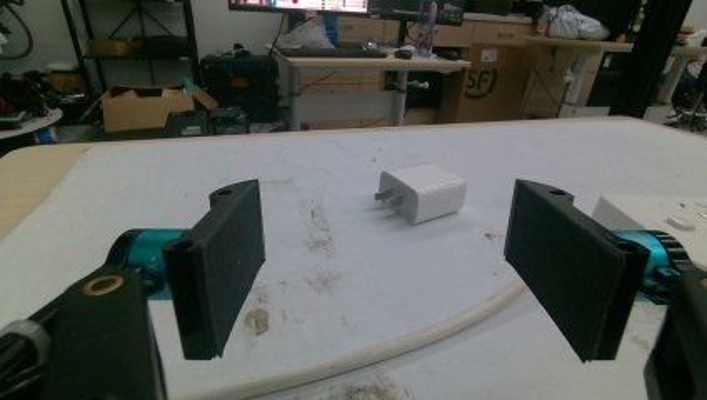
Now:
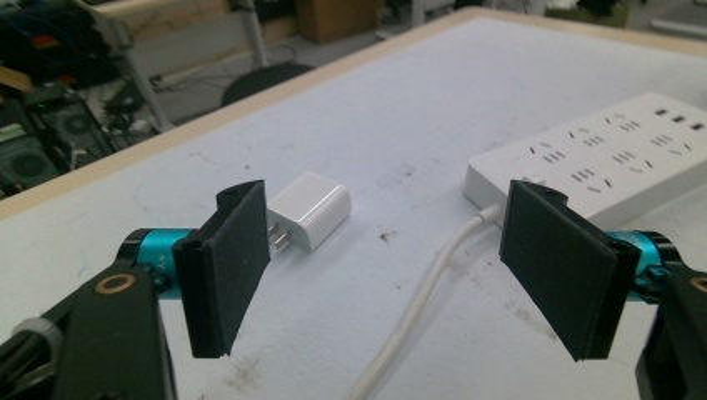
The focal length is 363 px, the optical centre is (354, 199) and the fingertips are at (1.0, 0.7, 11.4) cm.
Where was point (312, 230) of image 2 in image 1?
[425, 201]
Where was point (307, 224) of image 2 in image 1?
[423, 193]
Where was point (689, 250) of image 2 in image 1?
out of view
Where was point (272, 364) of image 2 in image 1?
[352, 284]
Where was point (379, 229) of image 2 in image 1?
[485, 229]
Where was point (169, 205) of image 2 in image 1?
[302, 164]
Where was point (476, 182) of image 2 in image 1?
[606, 213]
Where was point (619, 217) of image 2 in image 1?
out of view
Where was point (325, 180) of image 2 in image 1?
[448, 173]
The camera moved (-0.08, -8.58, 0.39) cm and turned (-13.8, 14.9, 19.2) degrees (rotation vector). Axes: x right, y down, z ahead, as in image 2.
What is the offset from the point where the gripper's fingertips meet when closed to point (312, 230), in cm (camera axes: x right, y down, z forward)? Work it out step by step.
In image 1: (425, 201)
Lens distortion: small
Corrected for the turn = (425, 201) rotated by (13.8, -14.9, -19.2) degrees = (313, 106)
Parallax in y = 106 - 230 = -124 px
Pixels from centre = 106 - 199 = -93 px
Depth = (focal length × move down - pixels from centre × move ahead) / parallax = (363 × (-8.58) - (-93) × 0.39) / (-124) = (-3114.54 - (-36.27)) / (-124) = -3078.27 / (-124) = 24.8 cm
Right of the camera = (x - centre x) × depth / focal length = (312 - 354) × 24.8 / 363 = -2.9 cm
Down from the camera = (y - centre y) × depth / focal length = (230 - 199) × 24.8 / 363 = 2.1 cm
Offset = (right, down, depth) - fingertips = (-2.9, 2.1, 24.8) - (1.0, 0.7, 11.4) = (-3.9, 1.4, 13.4) cm
Would closing now pinch that exact spot? no
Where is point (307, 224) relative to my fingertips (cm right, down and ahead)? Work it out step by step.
In image 1: (423, 193)
Lens distortion: small
Corrected for the turn = (423, 193) rotated by (13.8, -14.9, -19.2) degrees = (309, 98)
Parallax in y = 98 - 224 = -126 px
Pixels from centre = 98 - 199 = -101 px
Depth = (focal length × move down - pixels from centre × move ahead) / parallax = (363 × (-8.58) - (-101) × 0.39) / (-126) = (-3114.54 - (-39.39)) / (-126) = -3075.15 / (-126) = 24.4 cm
Right of the camera = (x - centre x) × depth / focal length = (307 - 354) × 24.4 / 363 = -3.2 cm
Down from the camera = (y - centre y) × depth / focal length = (224 - 199) × 24.4 / 363 = 1.7 cm
Offset = (right, down, depth) - fingertips = (-3.2, 1.7, 24.4) - (1.0, 0.7, 11.4) = (-4.2, 1.0, 13.0) cm
Would closing now pinch that exact spot? no
